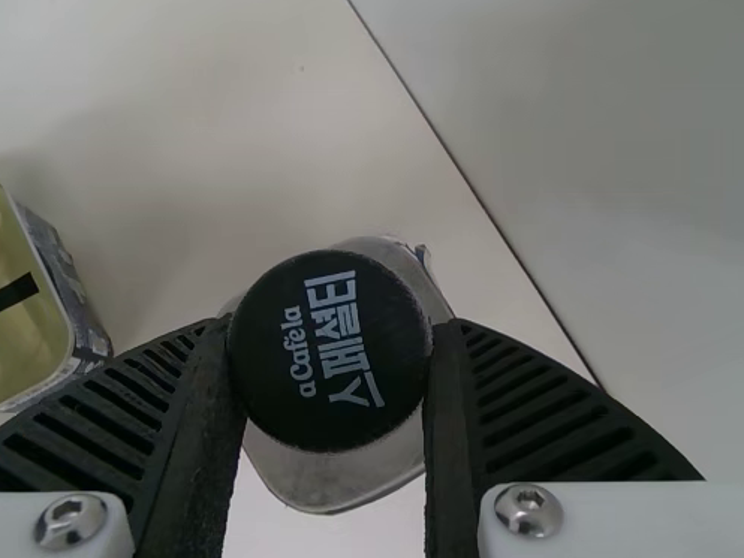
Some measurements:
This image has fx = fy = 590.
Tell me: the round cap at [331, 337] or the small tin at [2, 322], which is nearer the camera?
The round cap

